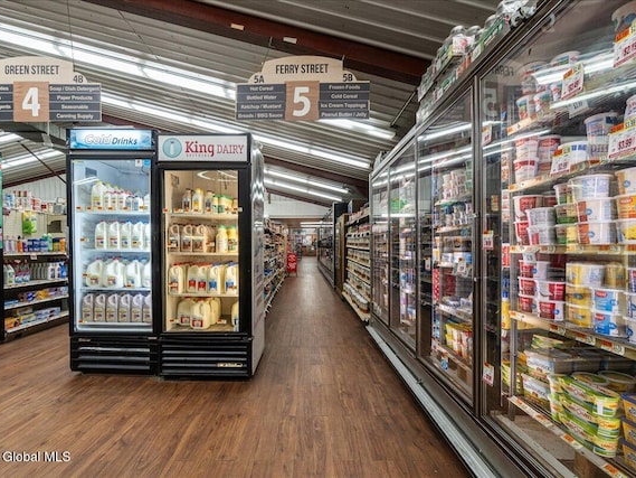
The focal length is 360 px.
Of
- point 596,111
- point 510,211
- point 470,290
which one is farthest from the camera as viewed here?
point 470,290

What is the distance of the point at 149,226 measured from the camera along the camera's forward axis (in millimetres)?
3953

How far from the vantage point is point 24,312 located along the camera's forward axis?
5.54 meters

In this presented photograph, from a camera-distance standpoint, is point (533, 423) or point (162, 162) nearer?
point (533, 423)

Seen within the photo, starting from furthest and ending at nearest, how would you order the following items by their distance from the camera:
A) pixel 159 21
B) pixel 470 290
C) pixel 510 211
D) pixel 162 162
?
pixel 159 21, pixel 162 162, pixel 470 290, pixel 510 211

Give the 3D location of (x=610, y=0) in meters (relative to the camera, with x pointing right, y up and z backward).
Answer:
(1.23, 1.00, -1.53)

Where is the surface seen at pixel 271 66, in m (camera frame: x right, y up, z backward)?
(-0.60, 2.22, -4.63)

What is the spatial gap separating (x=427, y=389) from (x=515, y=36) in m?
2.60

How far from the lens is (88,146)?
11.9 feet

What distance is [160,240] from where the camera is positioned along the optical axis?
365cm

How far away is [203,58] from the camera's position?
565cm

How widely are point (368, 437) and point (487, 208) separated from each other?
1823 millimetres

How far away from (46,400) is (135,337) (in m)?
0.85

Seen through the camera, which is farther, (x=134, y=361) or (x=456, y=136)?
(x=134, y=361)

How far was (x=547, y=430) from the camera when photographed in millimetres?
2018

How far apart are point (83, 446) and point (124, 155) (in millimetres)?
2577

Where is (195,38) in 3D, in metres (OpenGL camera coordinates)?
(-1.76, 2.86, -5.14)

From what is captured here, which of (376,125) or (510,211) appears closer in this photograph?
(510,211)

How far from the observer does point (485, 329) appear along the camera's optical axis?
219cm

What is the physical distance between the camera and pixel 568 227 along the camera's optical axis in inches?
66.6

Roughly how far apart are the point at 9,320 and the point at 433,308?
5827 mm

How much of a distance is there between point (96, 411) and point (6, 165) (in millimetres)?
16231

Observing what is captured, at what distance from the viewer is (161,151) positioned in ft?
11.9
